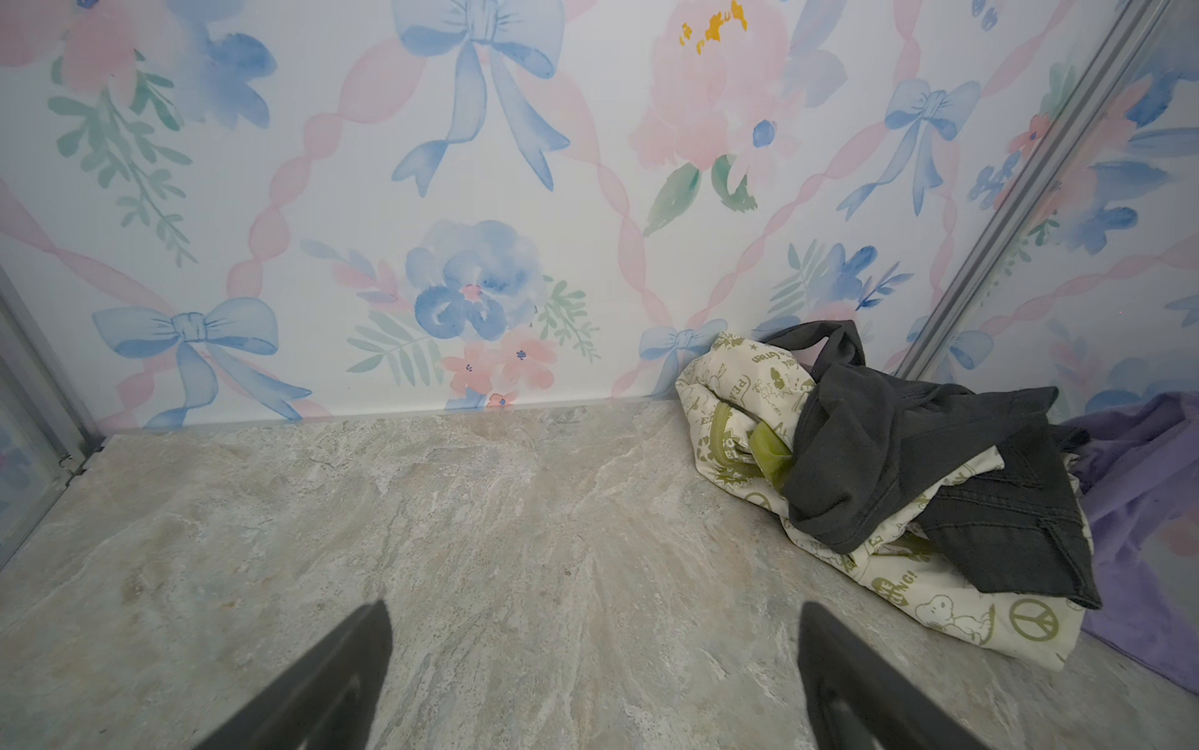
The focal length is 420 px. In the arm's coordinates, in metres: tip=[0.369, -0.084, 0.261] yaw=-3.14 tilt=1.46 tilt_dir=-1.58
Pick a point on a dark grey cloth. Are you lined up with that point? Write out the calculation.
Dark grey cloth: at (884, 433)
Where the gripper would land if lowered straight down: below the image
Gap right in the image ≈ 0.313 m
Gap up in the image ≈ 0.267 m
Image right, in the arm's axes = (cos(yaw), sin(yaw)) = (cos(-3.14), sin(-3.14)) = (-1.000, -0.002)
Image up, in the arm's axes = (-sin(yaw), cos(yaw)) = (0.002, -1.000)
Move = gap right × image right + gap up × image up = 0.313 × (-1.000, -0.002) + 0.267 × (0.002, -1.000) = (-0.312, -0.268) m
Target = tip + move = (0.369, -0.084) + (-0.312, -0.268) = (0.057, -0.352) m
Distance to move = √((-0.312)² + (-0.268)²) = 0.411 m
Lined up (within 0.02 m)? 0.411 ≥ 0.02, so no
